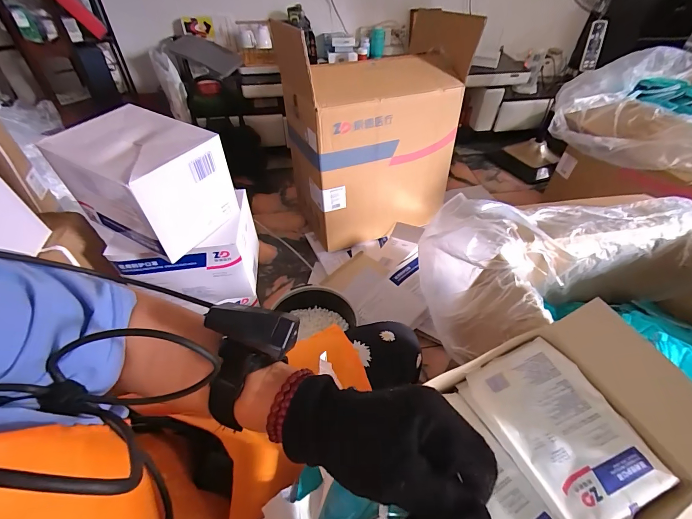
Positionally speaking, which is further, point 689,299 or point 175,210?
point 689,299

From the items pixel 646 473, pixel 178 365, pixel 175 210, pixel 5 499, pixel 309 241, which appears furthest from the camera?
pixel 309 241

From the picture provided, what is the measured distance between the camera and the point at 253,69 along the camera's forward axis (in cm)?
152.9

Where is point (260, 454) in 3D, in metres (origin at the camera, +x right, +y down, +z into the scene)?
(-0.084, 0.191, 0.331)

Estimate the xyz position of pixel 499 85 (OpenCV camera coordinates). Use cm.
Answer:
(82.0, -93.0, 180.0)

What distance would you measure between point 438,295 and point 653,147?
33.52 inches

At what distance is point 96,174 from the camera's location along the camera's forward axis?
536 millimetres

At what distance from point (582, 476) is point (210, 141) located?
2.253 feet

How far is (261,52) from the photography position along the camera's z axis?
5.123ft

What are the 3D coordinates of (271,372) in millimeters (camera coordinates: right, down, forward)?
(-60, 91, 272)

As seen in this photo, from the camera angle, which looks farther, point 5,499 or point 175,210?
point 175,210

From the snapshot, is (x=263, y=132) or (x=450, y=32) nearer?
(x=450, y=32)

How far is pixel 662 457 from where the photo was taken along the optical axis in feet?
1.118

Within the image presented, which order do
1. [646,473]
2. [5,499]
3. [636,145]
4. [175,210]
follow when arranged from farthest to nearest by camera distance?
1. [636,145]
2. [175,210]
3. [646,473]
4. [5,499]

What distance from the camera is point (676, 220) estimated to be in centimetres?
70.2

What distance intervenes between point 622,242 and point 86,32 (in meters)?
1.841

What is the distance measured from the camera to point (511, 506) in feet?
1.102

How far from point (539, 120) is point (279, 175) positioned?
1.484 m

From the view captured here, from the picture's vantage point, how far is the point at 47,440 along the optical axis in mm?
184

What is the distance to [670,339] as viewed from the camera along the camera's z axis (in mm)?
606

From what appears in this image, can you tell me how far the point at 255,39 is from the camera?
1431 mm

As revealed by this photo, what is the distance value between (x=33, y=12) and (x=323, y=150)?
1138 mm

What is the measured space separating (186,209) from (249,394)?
466mm
